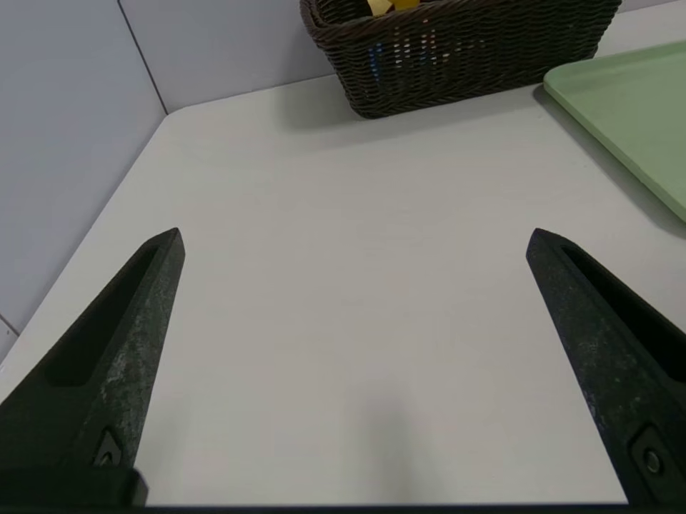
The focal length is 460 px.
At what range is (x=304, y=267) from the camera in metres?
0.310

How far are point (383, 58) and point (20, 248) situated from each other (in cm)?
33.0

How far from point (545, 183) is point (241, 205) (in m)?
0.234

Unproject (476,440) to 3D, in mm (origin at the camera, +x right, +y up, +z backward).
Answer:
(57, -79, -202)

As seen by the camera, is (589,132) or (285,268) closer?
(285,268)

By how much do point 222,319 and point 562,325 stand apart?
0.221m

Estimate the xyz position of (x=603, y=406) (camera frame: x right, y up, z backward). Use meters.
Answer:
(0.050, -0.029, -0.091)

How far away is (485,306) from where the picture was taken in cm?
25.7

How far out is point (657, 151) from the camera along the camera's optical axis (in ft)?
1.086

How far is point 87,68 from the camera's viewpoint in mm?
444

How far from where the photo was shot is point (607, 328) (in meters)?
0.088

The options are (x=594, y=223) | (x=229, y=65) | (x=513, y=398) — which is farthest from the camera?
(x=229, y=65)

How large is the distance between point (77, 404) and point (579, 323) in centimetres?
9.5

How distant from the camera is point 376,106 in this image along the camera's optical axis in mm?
449

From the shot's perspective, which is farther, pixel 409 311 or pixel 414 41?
pixel 414 41

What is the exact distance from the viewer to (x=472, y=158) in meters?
0.372

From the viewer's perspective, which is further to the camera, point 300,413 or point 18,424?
point 300,413

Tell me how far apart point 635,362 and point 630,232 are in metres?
0.234

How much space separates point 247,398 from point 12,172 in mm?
257

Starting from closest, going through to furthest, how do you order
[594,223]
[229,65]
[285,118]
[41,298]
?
[594,223] < [41,298] < [285,118] < [229,65]

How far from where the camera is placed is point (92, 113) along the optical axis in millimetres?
442

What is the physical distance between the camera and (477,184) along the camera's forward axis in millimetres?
344

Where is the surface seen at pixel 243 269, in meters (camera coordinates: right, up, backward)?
(-0.070, -0.009, -0.321)
